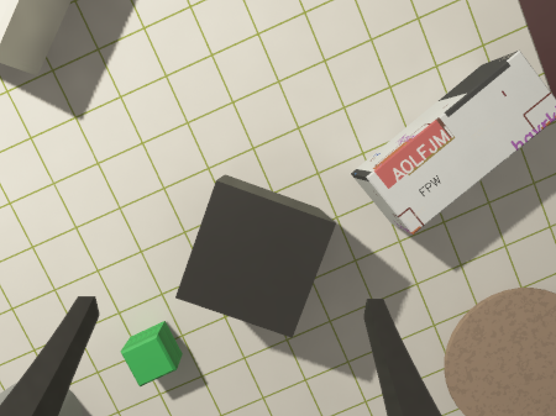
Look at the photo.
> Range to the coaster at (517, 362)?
Its depth is about 29.1 centimetres.
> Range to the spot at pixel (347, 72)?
Its depth is about 26.9 centimetres.
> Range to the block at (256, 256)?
Its depth is about 21.9 centimetres.
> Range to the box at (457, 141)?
Its depth is about 23.6 centimetres.
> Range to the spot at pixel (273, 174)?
Its depth is about 27.5 centimetres.
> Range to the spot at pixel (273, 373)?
Its depth is about 29.0 centimetres.
